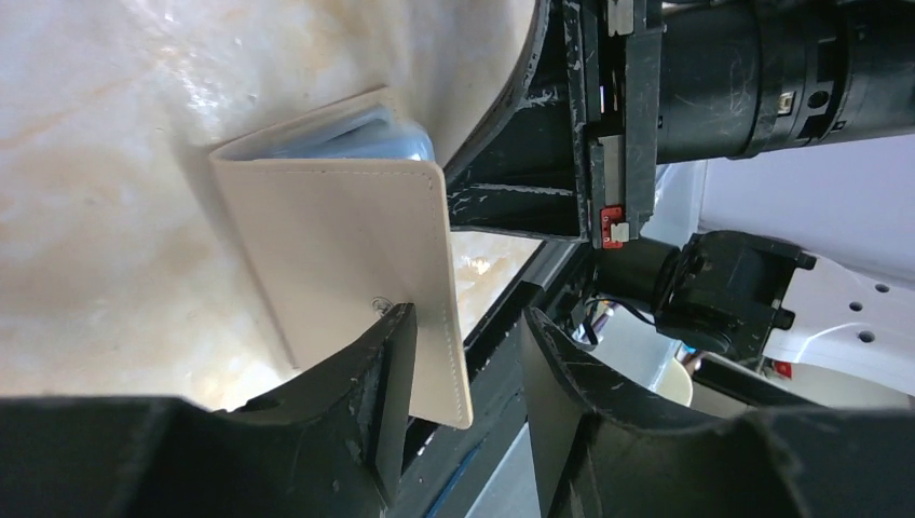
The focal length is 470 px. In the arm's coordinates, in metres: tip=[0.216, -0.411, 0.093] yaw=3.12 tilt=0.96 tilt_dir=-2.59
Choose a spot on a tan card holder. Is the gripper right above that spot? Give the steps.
Tan card holder: at (341, 220)
Spot straight below the gripper: (321, 257)
Offset right in the image ≈ -0.022 m, ignoring height (the point only appears right of the landing spot because of the viewpoint)
Offset up in the image ≈ 0.033 m
Image right, in the arm's axes = (cos(yaw), sin(yaw)) = (cos(3.12), sin(3.12)) = (-1.000, 0.022)
Image up, in the arm's axes = (-sin(yaw), cos(yaw)) = (-0.022, -1.000)
Move = offset right × image right + offset up × image up = -0.022 × (-1.000, 0.022) + 0.033 × (-0.022, -1.000) = (0.021, -0.033) m
Target = tip + move = (0.216, -0.411) + (0.021, -0.033) = (0.237, -0.444) m
Length of the move = √(0.021² + (-0.033)²) = 0.039 m
Lined up (within 0.02 m)? 0.039 ≥ 0.02, so no
